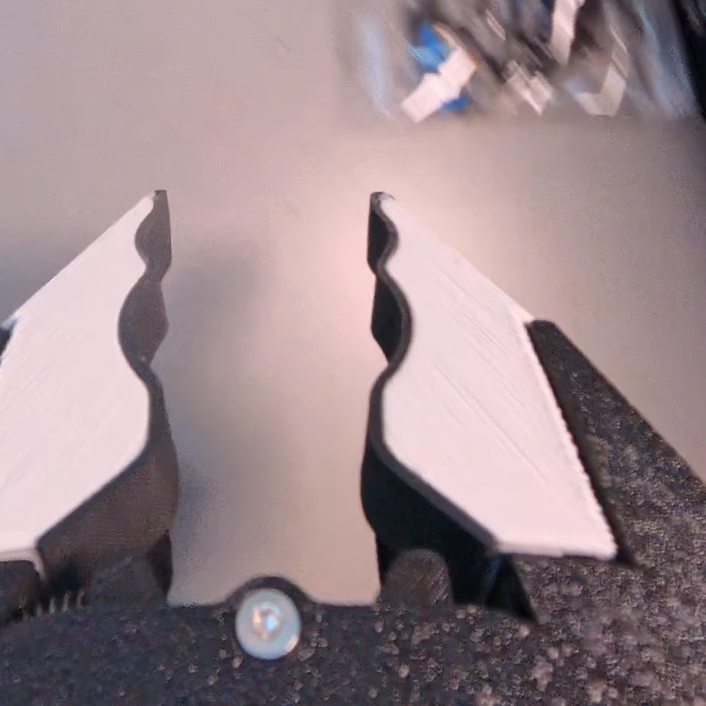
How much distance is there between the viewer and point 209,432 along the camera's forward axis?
0.630 ft

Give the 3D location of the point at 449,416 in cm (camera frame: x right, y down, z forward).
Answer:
(1.2, 0.8, 8.2)

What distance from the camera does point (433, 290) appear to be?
10.3 cm

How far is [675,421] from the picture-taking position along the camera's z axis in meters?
0.247

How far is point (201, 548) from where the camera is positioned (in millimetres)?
192

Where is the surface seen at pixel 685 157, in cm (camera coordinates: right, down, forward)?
(13.8, -8.4, 25.1)

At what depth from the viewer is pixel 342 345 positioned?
0.675ft

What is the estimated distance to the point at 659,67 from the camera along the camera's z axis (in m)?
0.225

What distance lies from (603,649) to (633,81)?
0.227 m

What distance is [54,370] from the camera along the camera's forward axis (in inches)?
3.15

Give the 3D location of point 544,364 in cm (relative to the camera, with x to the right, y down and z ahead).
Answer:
(2.8, 0.1, 9.2)

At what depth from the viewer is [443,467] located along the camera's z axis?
0.248ft

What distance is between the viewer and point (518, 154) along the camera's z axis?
22.7 centimetres
